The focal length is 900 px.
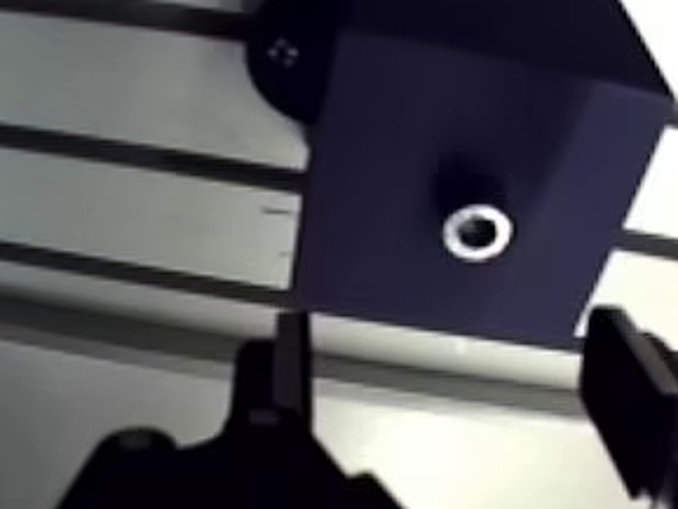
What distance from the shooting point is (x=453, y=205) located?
197 millimetres

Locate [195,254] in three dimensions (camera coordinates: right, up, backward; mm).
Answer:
(-49, 0, -305)

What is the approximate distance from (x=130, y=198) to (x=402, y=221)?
0.120m

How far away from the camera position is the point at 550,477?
1.188 ft

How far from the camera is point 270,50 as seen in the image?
0.246 meters

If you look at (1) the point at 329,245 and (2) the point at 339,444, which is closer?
(1) the point at 329,245

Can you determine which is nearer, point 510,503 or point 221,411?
point 221,411

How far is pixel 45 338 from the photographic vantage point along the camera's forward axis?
1.052 ft

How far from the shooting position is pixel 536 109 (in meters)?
0.187

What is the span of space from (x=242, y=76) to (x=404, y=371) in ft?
0.438

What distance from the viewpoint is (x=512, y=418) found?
339 millimetres

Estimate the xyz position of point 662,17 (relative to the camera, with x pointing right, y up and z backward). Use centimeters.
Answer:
(9.5, 6.9, -24.4)

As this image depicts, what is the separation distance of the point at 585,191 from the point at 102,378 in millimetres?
205

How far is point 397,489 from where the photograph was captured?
370 mm

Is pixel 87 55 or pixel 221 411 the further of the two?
pixel 221 411

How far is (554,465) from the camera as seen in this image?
358 mm

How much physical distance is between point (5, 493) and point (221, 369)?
14.4 cm
